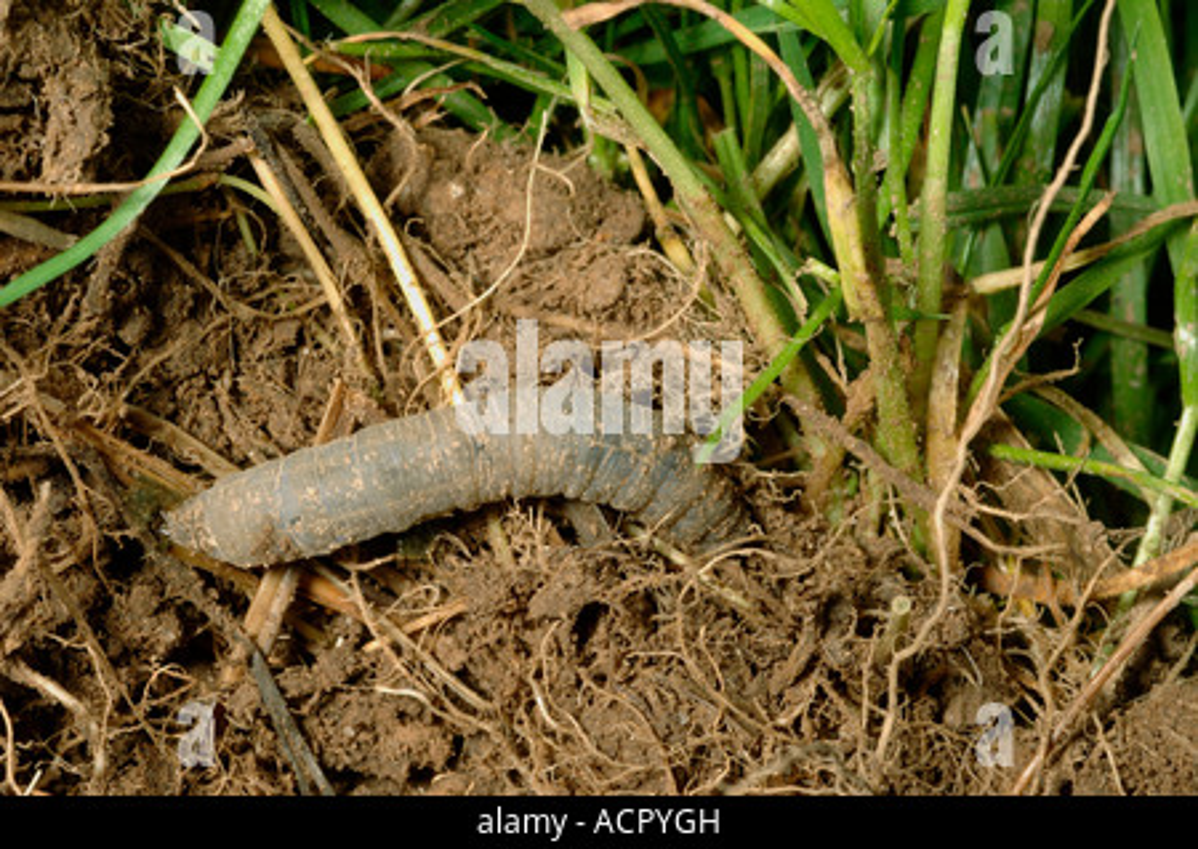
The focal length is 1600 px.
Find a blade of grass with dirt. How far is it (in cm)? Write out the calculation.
Location: (770, 371)
Edge pixels: (696, 461), (842, 291)
Span in the image = sqrt((842 - 696)^2 + (461 - 291)^2) = 224 px
Real span: about 1.2 cm
Depth = focal length * real span / span in the image = 1600 * 1.2 / 224 = 8.6 cm
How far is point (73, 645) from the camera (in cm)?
8.7
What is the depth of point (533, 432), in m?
0.087
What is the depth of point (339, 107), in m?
0.095
